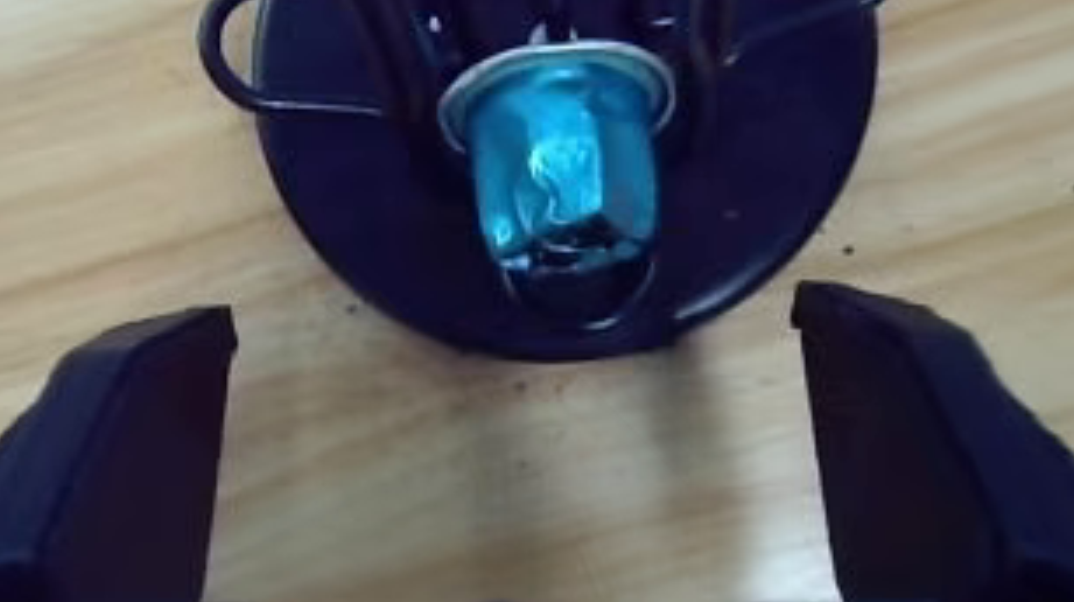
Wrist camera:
How far does the black capsule stand near (397, 232) sit from the blue capsule near (557, 180)?
a) 6.4 cm b) 3.2 cm c) 4.5 cm d) 2.3 cm
c

Across, is the blue capsule bigger than 1 cm?
a) No b) Yes
b

What depth does the camera see the black capsule stand at?
a) 56.8 cm b) 32.2 cm c) 18.3 cm d) 100.1 cm
c

